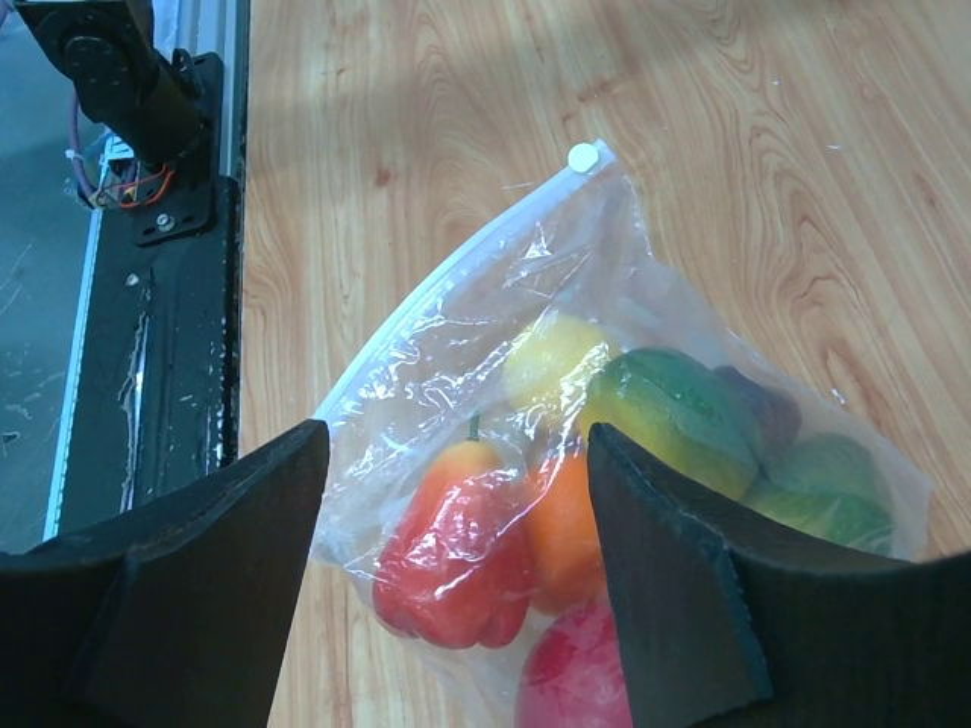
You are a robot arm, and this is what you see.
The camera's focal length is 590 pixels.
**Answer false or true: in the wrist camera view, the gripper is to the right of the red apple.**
False

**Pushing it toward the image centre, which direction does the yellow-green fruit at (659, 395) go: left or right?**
Left

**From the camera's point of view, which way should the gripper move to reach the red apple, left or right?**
Right

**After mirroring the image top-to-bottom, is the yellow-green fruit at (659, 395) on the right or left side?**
Right

